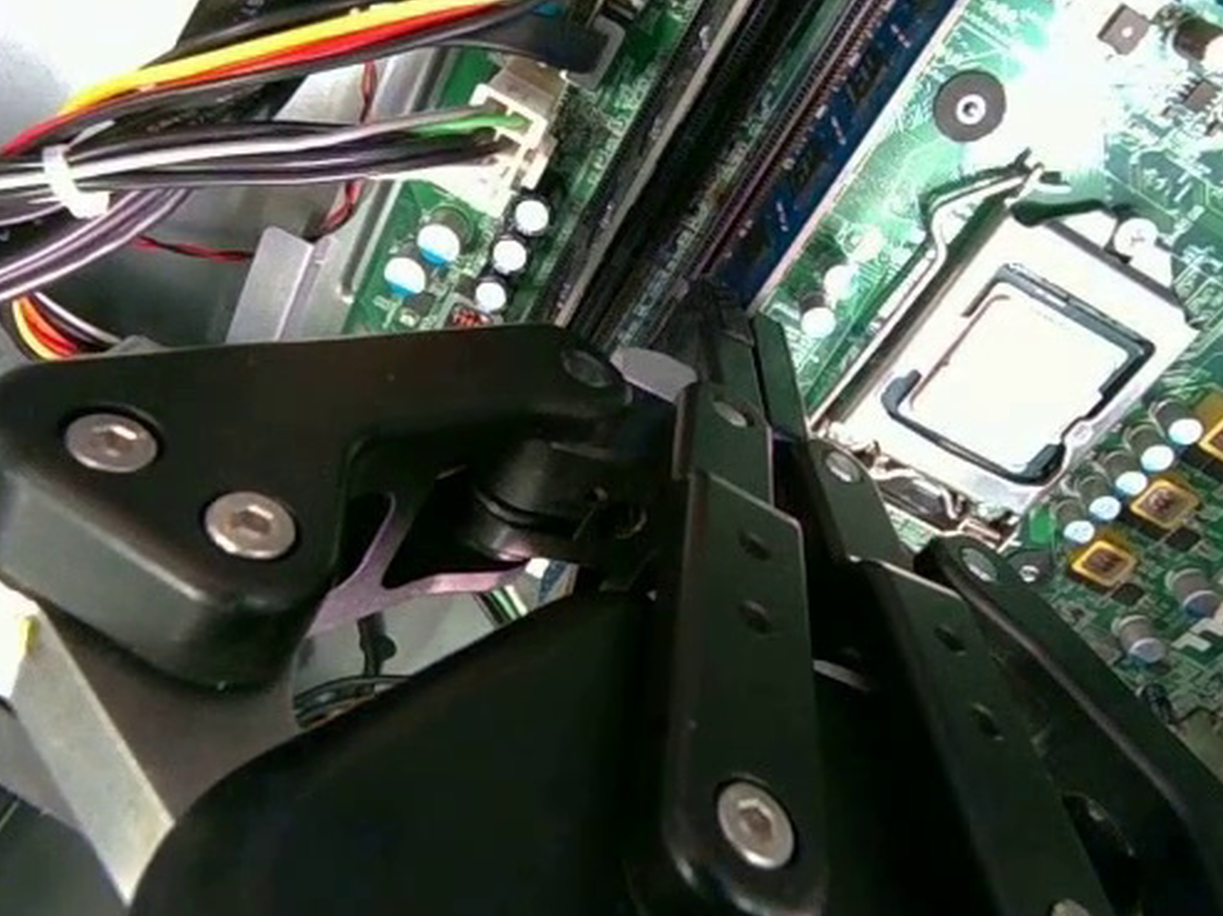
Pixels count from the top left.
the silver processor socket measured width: 6 cm
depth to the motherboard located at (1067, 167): 17 cm
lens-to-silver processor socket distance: 18 cm
